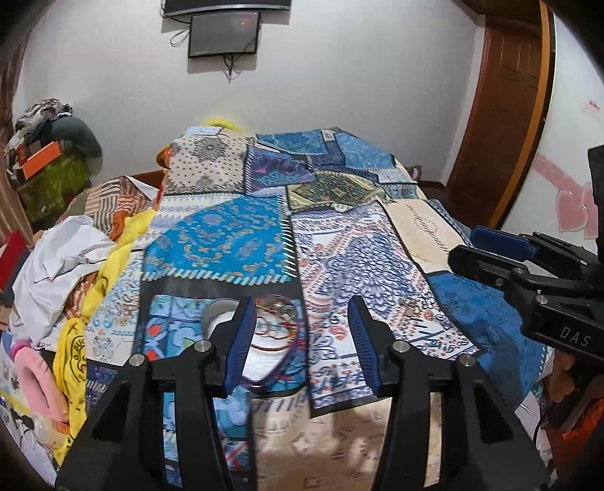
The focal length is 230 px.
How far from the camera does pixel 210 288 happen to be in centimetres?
26.9

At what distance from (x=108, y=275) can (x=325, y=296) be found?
0.390 metres

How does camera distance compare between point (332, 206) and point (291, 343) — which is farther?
point (332, 206)

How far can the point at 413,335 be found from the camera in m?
0.203

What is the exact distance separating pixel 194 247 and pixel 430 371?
313 millimetres

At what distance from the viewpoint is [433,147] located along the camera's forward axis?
1.764 meters

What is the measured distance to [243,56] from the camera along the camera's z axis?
99.6cm

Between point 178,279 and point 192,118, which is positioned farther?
point 192,118

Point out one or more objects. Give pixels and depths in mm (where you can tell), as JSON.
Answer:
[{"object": "wooden door", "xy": [506, 94]}, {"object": "patchwork bedspread", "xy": [214, 237], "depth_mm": 339}, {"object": "grey cup-like container", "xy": [219, 313], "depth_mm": 228}, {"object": "white dish", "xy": [261, 362], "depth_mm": 186}]

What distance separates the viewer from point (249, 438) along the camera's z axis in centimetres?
14.4

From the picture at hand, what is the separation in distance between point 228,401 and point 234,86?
4.855ft

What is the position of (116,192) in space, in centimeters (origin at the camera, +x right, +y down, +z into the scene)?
(-77.7, -21.4, 71.7)

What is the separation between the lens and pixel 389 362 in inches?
2.80

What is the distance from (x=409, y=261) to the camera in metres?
0.297

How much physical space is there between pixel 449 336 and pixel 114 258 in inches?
21.01

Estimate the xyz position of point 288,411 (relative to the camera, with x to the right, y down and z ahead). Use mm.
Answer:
(-13, 149, 168)

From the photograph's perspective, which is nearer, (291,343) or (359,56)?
(291,343)

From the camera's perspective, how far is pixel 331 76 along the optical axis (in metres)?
1.209
